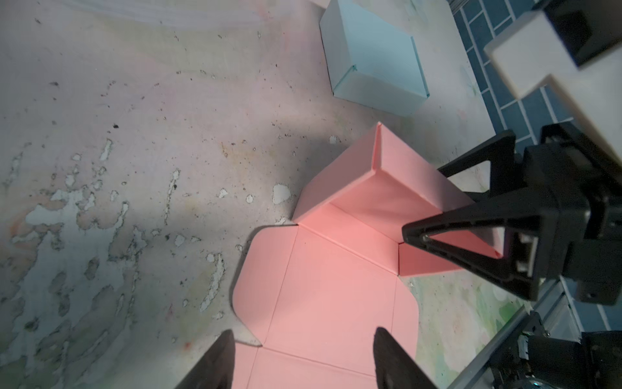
| claw alignment to the light blue box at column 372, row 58 | Right 9.2 centimeters, up 12.6 centimeters |
| tool tip to the light blue box along axis | 26.3 centimeters |
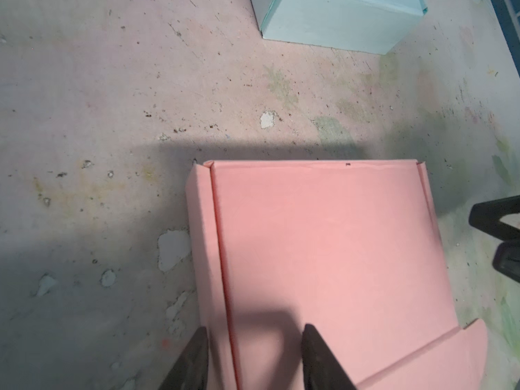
| claw alignment to the pink paper box at column 316, row 237 | Right 3.2 centimeters, up 2.2 centimeters |
| tool tip to the light blue box at column 357, row 12 along axis | 15.8 centimeters |
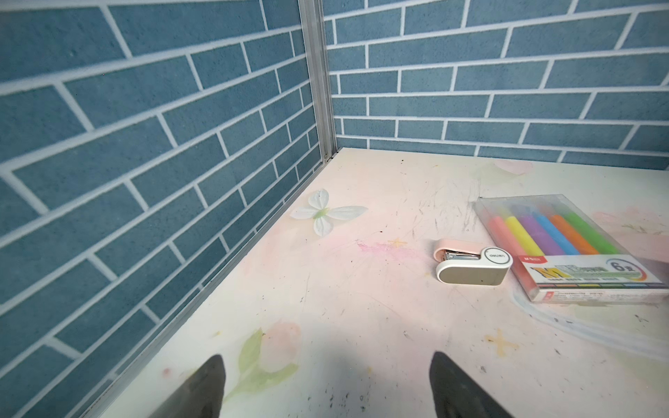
| tool tip to the highlighter pack along axis | 12.0 centimeters |
